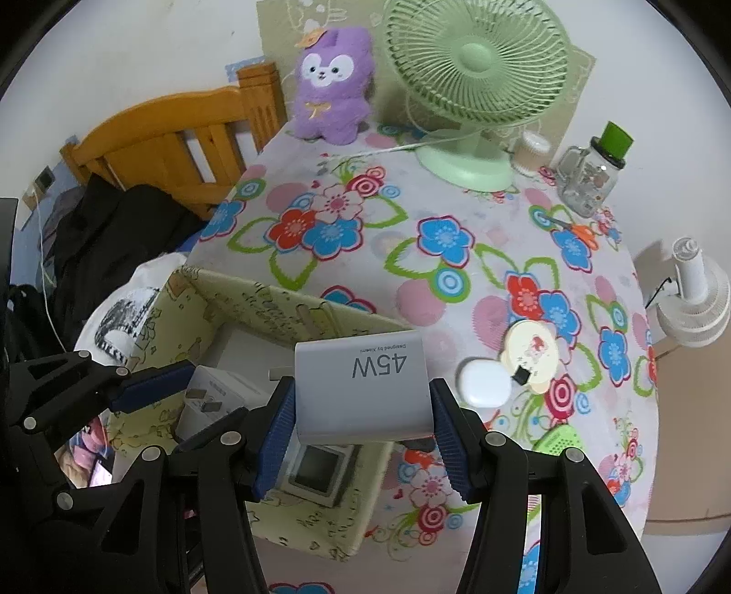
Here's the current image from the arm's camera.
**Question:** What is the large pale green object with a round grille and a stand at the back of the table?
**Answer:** An electric fan

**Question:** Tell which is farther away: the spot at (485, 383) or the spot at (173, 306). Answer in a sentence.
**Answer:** Comparing the spot at (485, 383) with the spot at (173, 306), the object at greater depth is the spot at (485, 383).

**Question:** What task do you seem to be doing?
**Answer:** Moving a white charger-like block into or out of a patterned box.

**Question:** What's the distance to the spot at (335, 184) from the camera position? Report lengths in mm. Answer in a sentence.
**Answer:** Looking through the camera, the spot at (335, 184) is about 373 millimeters away.

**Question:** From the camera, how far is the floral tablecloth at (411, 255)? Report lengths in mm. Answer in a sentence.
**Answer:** The floral tablecloth at (411, 255) appears at a camera distance of 318 millimeters.

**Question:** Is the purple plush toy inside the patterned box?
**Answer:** No, it's on the table

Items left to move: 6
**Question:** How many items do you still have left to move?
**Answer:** 6 items

